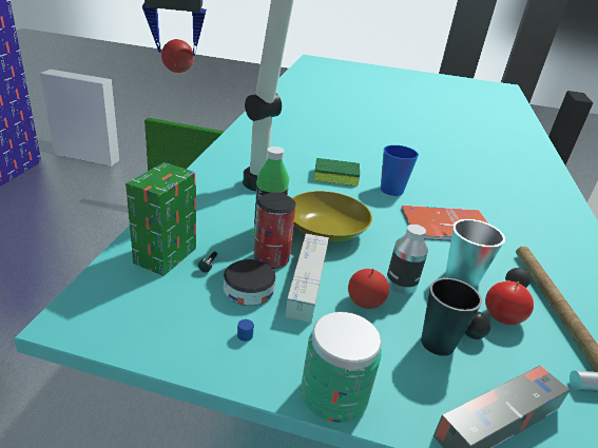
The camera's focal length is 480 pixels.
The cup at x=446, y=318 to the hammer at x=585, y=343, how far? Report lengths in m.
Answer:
0.244 m
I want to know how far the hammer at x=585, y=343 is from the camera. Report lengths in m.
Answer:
0.756 m
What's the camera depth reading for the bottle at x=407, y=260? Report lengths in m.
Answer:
0.805 m
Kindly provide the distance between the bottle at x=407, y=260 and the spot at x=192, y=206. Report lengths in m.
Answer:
0.372 m
